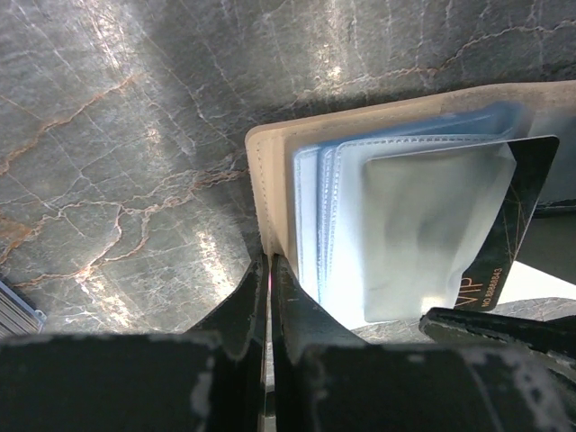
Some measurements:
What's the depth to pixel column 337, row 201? approximately 12.8 centimetres
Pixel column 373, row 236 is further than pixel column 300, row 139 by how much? approximately 2.1 centimetres
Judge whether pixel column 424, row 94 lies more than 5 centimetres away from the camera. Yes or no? yes
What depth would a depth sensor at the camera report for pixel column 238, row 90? approximately 10.7 centimetres
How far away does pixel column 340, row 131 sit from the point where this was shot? approximately 11.7 centimetres
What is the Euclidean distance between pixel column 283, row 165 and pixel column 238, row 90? approximately 2.6 centimetres
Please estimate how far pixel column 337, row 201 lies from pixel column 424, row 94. approximately 4.1 centimetres
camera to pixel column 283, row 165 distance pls approximately 12.1 centimetres
